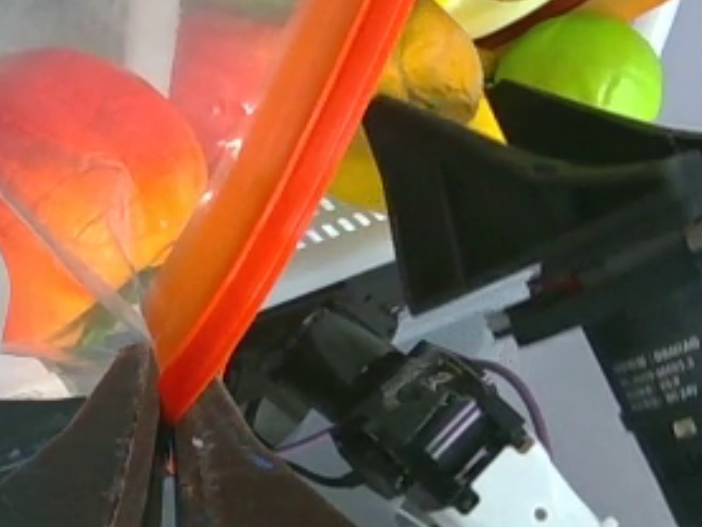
At what distance from the camera does the spot at pixel (295, 340) appear?
a) 24.4 inches
b) 7.7 inches
c) 13.7 inches
d) 4.3 inches
Answer: a) 24.4 inches
Compute the depth of the spot at pixel (333, 416) in camera coordinates.
a) 24.0 inches
b) 11.2 inches
c) 7.6 inches
d) 16.4 inches
Answer: a) 24.0 inches
Let me know the depth of the spot at pixel (609, 226).
a) 6.6 inches
b) 11.8 inches
Answer: b) 11.8 inches
quick check: the spot at pixel (604, 89) or the spot at pixel (574, 120) closer to cam?
a) the spot at pixel (574, 120)
b) the spot at pixel (604, 89)
Answer: a) the spot at pixel (574, 120)
What depth does the camera see the spot at pixel (216, 459) at?
a) 0.5 inches
b) 2.0 inches
c) 1.0 inches
d) 3.9 inches
Answer: d) 3.9 inches
I want to know how far the spot at pixel (437, 148) is from the camera.
a) 8.0 inches
b) 4.9 inches
c) 13.1 inches
d) 3.0 inches
Answer: c) 13.1 inches
